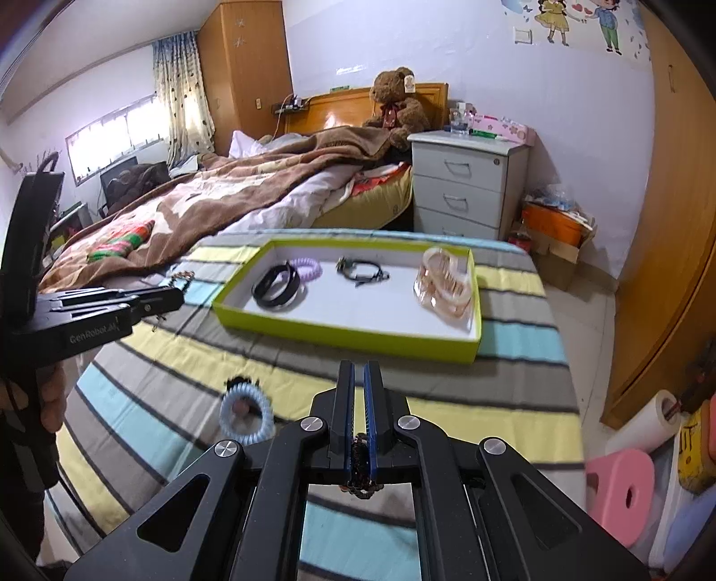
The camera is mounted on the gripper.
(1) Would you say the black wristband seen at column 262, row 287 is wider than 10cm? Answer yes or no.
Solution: No.
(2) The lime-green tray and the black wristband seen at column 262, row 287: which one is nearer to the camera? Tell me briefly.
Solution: The lime-green tray sits closer.
